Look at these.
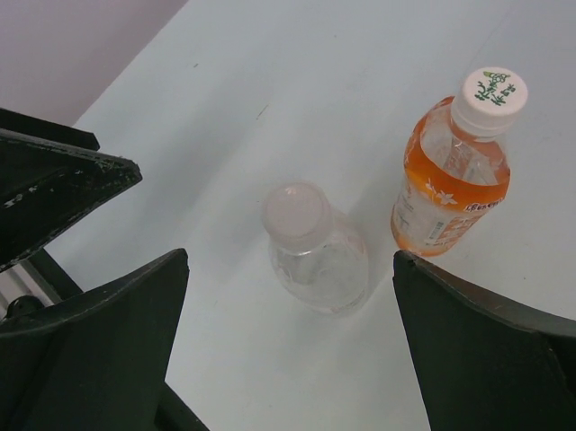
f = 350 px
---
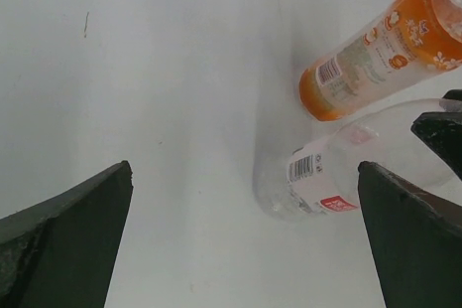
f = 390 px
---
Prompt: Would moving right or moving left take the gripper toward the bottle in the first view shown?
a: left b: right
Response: b

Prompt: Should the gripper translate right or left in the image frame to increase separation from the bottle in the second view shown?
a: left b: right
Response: a

